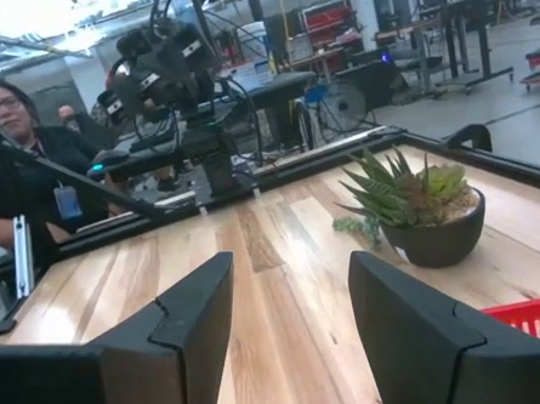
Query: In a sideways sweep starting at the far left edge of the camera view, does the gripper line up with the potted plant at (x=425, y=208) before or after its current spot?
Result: after
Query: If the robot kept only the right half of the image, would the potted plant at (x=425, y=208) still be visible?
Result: yes
